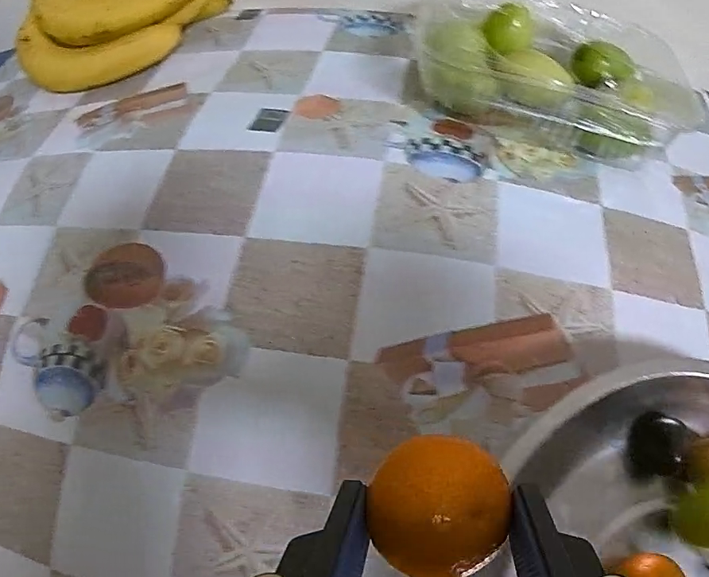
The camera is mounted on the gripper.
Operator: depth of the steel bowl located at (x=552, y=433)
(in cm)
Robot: 17.3 cm
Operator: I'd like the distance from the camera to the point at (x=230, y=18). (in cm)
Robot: 39.5 cm
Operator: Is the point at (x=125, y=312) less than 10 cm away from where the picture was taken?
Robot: no
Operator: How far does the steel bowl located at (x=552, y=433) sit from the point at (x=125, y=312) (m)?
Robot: 0.217 m
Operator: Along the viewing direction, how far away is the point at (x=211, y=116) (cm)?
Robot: 31.5 cm
